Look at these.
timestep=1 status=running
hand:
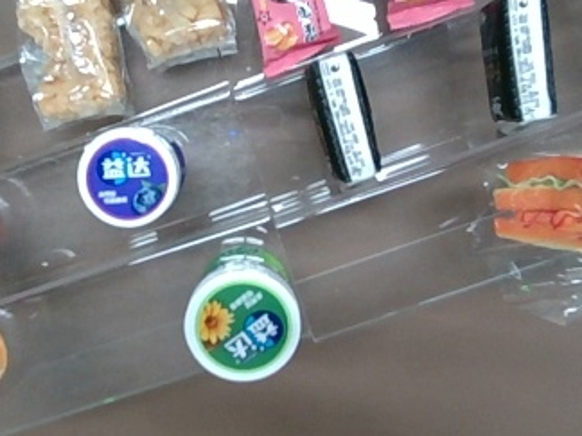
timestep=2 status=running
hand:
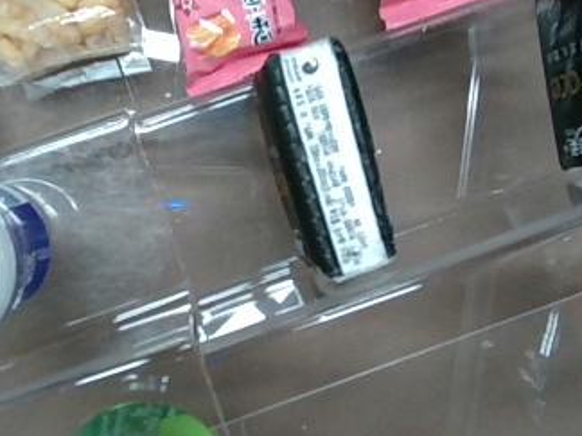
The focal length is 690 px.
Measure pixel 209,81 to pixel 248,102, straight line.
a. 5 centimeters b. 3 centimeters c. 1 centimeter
a. 5 centimeters
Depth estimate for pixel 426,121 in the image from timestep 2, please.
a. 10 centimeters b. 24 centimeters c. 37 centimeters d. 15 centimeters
c. 37 centimeters
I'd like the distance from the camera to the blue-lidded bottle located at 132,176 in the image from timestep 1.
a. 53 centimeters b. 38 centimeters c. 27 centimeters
b. 38 centimeters
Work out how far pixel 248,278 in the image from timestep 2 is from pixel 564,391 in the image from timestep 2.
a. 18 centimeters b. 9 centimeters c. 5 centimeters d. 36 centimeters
a. 18 centimeters
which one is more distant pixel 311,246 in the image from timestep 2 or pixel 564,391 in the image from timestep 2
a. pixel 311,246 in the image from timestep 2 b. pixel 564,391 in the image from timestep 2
b. pixel 564,391 in the image from timestep 2
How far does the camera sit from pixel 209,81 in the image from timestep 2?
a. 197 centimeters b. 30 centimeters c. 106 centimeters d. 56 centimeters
b. 30 centimeters
